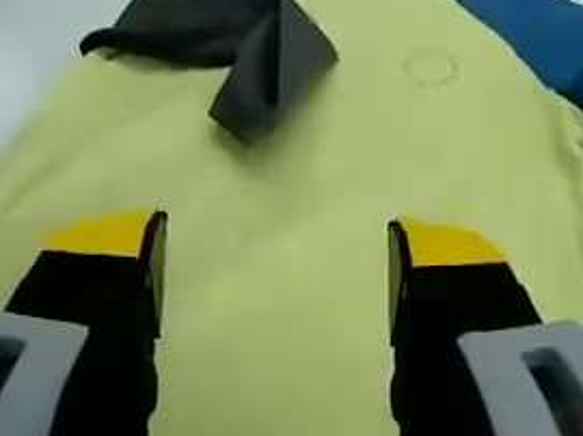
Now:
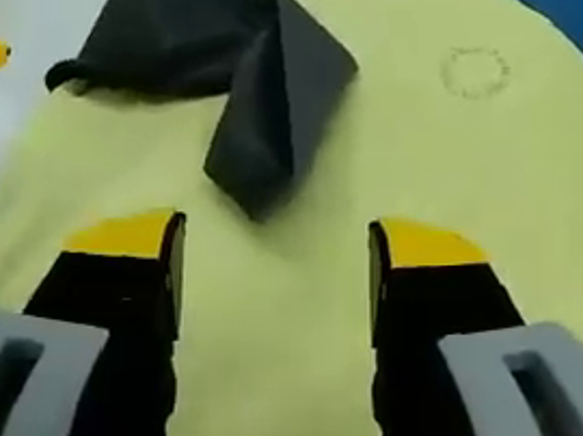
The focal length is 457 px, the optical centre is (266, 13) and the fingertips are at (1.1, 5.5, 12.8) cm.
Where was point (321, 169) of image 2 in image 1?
[300, 125]
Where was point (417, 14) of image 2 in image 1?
[393, 21]
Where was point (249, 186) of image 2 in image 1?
[243, 123]
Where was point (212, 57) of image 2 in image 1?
[223, 35]
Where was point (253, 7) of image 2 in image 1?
[261, 1]
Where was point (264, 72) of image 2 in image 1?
[264, 48]
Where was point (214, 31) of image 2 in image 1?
[226, 18]
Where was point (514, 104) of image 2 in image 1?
[460, 93]
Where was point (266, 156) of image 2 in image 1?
[259, 106]
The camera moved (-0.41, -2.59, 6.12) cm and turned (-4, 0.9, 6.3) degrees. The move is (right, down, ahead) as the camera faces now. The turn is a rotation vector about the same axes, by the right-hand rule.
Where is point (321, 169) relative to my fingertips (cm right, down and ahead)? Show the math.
Match in image 1: (300, 125)
Lens distortion: small
With the camera's turn undone = (300, 125) rotated by (4, -0.9, -6.3) degrees = (303, 88)
Shift in y = 88 - 169 = -81 px
Pixels from centre = 88 - 13 = 75 px
Depth = (focal length * move down - pixels from centre * move ahead) / shift = (457 * (-2.59) - 75 * 6.12) / (-81) = (-1183.63 - 459) / (-81) = -1642.63 / (-81) = 20.3 cm
Right of the camera ~ 2.5 cm
Down from the camera ~ 7.2 cm
Offset = (right, down, depth) - fingertips = (2.5, 7.2, 20.3) - (1.1, 5.5, 12.8) = (1.4, 1.7, 7.5) cm
Between the fingers? no
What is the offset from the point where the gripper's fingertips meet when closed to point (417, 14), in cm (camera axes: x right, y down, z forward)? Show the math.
Match in image 1: (393, 21)
Lens distortion: small
With the camera's turn undone = (393, 21) rotated by (4, -0.9, -6.3) degrees = (384, -24)
Shift in y = -24 - 14 = -38 px
Pixels from centre = -24 - 13 = -37 px
Depth = (focal length * move down - pixels from centre * move ahead) / shift = (457 * (-2.59) - (-37) * 6.12) / (-38) = (-1183.63 - (-226.44)) / (-38) = -957.19 / (-38) = 25.2 cm
Right of the camera ~ 8.6 cm
Down from the camera ~ 0.0 cm
Offset = (right, down, depth) - fingertips = (8.6, 0.0, 25.2) - (1.1, 5.5, 12.8) = (7.5, -5.5, 12.4) cm
Between the fingers? no
